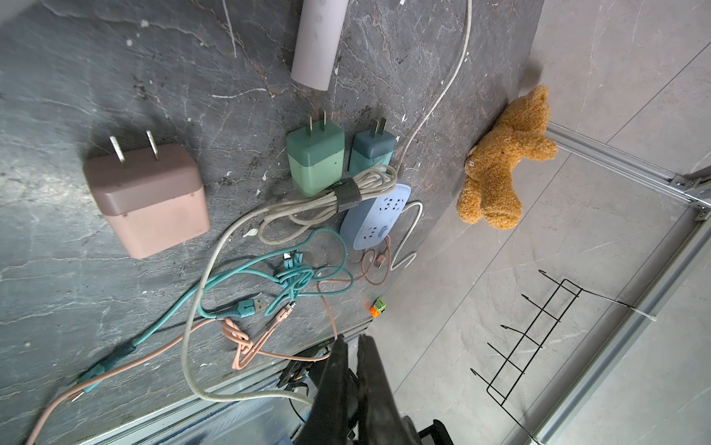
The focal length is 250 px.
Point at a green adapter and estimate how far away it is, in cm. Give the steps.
Pixel: (314, 144)
Endpoints: (311, 118), (324, 189)
Size in the image = √((324 − 311)² + (189 − 118)²) = 72 px
Actual size ≈ 5.4 cm
Distance from the camera = focal length × actual size / size in the image = 250 × 5.4 / 72 = 18.8 cm
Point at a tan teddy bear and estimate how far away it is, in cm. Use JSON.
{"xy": [514, 141], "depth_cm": 53.0}
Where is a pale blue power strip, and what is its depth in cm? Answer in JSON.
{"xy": [371, 218], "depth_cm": 30.4}
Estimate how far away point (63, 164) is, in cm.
11.0
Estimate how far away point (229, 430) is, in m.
0.418
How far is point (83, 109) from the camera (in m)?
0.106
